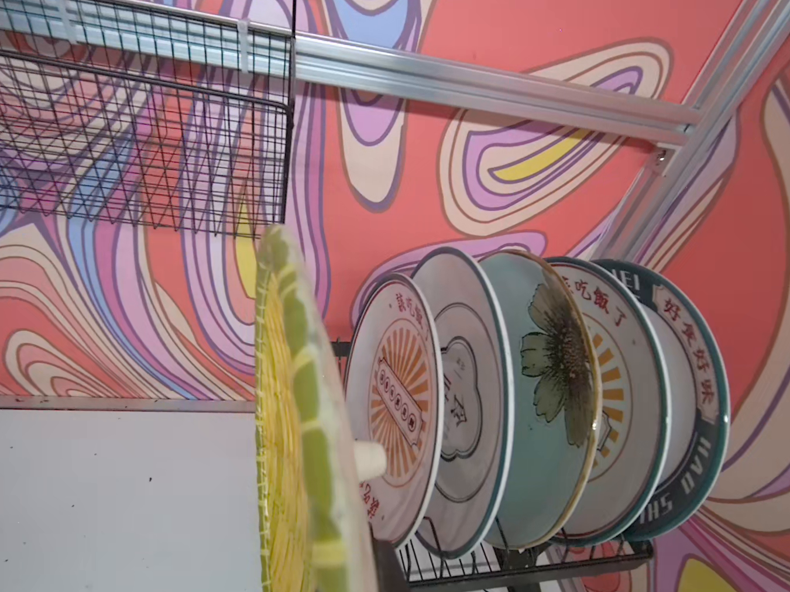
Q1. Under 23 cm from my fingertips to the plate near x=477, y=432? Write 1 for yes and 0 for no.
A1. 1

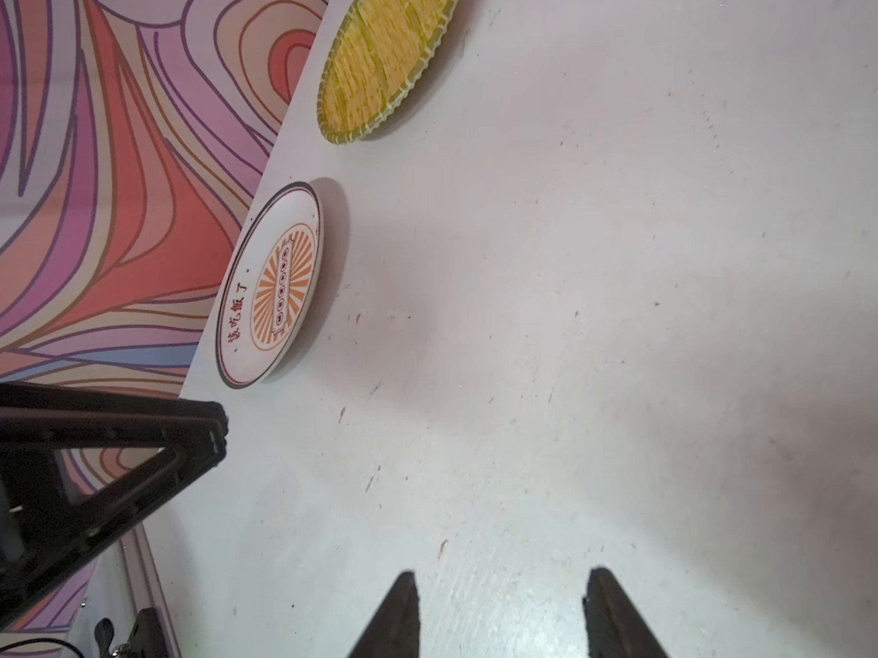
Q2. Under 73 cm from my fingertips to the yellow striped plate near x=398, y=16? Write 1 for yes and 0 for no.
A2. 1

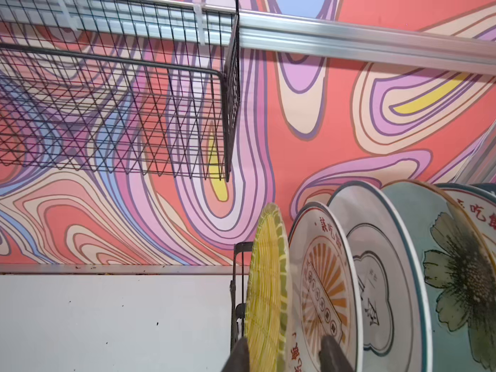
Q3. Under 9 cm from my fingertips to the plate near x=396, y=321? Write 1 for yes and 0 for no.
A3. 0

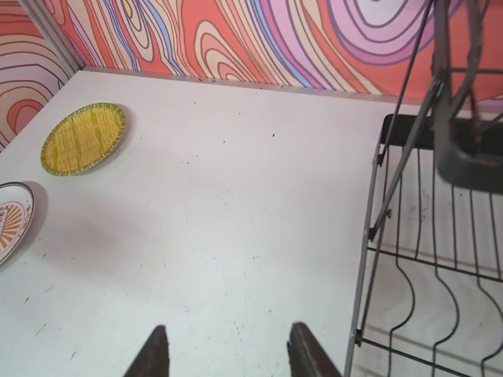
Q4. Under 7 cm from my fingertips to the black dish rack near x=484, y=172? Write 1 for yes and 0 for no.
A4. 0

